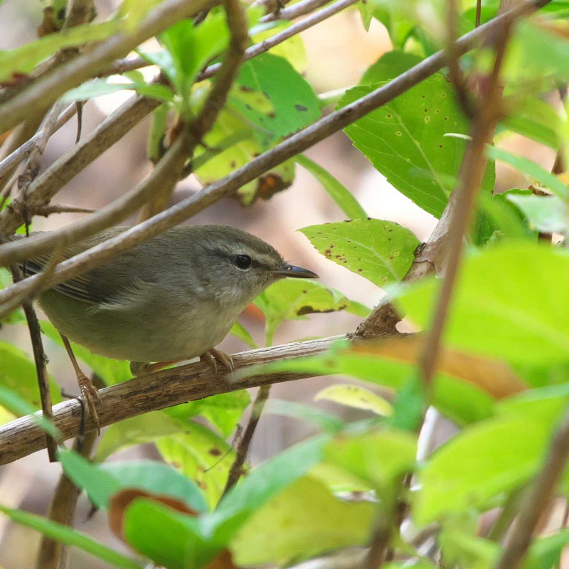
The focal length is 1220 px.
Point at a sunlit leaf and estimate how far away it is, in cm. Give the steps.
Position in the image: (366, 247)
Edges: (299, 230), (414, 258)
Size in the image = √((414 - 299)² + (258 - 230)²) = 118 px
Actual size ≈ 3.9 cm
Depth = focal length · actual size / size in the image = 1220 · 3.9 / 118 = 40.3 cm
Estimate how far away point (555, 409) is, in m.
0.216
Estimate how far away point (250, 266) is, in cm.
60.4
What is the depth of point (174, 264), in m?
0.597
